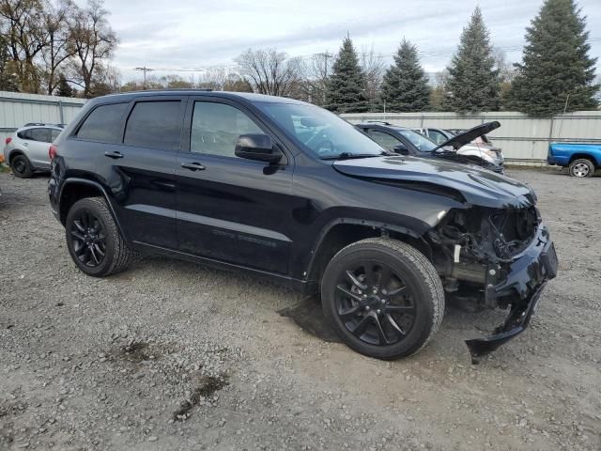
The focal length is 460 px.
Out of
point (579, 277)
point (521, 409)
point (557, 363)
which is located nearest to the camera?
point (521, 409)

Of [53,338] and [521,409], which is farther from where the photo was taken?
[53,338]

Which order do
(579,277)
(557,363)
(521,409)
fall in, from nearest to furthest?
(521,409) < (557,363) < (579,277)

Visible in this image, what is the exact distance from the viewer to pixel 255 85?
2218 inches

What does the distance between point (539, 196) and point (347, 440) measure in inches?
431

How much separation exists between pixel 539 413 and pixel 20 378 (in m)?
3.18

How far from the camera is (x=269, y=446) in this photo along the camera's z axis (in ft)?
7.88

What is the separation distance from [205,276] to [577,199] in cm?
1003

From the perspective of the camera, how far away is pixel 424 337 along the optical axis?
3000mm

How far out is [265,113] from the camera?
12.1ft

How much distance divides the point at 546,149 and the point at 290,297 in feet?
77.0

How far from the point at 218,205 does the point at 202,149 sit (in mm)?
532

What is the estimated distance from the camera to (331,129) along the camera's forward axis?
13.5 feet

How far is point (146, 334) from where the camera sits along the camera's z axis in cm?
358

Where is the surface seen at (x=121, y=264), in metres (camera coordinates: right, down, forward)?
(-1.80, 0.39, 4.66)

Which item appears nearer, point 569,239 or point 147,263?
point 147,263

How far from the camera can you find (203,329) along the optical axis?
3.68 m

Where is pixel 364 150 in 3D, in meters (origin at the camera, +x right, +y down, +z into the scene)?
(0.56, -0.65, 4.04)

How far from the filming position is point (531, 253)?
321 centimetres

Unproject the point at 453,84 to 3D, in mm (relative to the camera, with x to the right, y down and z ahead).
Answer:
(9872, -9143, 29984)

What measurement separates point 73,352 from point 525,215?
3440 millimetres

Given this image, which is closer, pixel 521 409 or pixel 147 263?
pixel 521 409

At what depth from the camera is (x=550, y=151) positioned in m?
17.5
